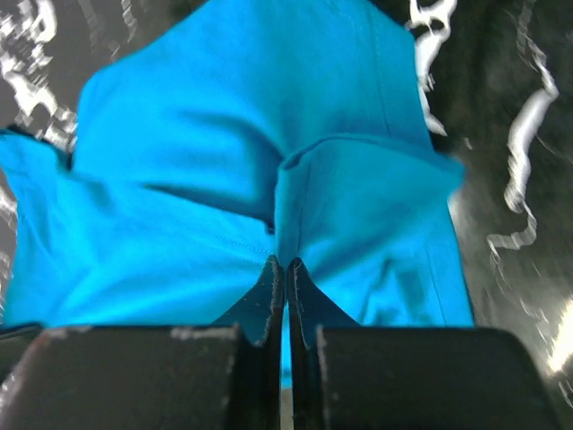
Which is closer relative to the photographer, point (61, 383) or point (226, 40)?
point (61, 383)

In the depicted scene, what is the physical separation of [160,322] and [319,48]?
0.615ft

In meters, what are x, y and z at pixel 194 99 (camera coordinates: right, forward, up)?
(-0.045, 0.163, 0.056)

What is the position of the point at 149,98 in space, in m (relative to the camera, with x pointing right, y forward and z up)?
(-0.069, 0.171, 0.059)

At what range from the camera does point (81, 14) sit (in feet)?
0.556

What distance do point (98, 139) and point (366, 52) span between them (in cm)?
15.0

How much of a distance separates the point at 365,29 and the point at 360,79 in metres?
0.018

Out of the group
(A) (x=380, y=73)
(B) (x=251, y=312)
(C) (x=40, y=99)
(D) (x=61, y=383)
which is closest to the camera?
(D) (x=61, y=383)

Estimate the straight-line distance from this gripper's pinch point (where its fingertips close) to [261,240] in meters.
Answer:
0.038

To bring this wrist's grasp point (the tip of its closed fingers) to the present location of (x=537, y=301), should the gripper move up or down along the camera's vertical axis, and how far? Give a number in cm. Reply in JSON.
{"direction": "down", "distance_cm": 2.2}

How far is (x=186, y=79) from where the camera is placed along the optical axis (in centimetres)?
16.1

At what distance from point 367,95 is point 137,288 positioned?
181 millimetres

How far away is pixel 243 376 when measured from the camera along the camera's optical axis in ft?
0.133

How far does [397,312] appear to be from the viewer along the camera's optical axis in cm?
18.5

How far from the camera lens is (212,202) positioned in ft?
0.598

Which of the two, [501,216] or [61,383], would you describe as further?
[501,216]

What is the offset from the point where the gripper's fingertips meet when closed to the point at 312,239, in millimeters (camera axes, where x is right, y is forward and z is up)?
(12, 18, 10)

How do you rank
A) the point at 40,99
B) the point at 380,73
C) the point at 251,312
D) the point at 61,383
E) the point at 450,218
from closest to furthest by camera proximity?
the point at 61,383 < the point at 251,312 < the point at 380,73 < the point at 450,218 < the point at 40,99

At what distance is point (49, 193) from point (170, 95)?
0.134m

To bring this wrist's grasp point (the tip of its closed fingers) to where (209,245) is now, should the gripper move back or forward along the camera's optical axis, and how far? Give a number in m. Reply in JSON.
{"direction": "forward", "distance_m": 0.050}

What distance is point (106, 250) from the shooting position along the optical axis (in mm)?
225

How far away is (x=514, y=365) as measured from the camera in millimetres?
32

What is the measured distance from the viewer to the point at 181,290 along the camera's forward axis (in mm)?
216

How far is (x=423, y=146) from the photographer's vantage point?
0.147 m

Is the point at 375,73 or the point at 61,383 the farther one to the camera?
the point at 375,73

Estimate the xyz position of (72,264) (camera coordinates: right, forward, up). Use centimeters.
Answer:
(-15.3, 24.5, -3.2)

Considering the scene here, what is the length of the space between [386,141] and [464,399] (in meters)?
0.130
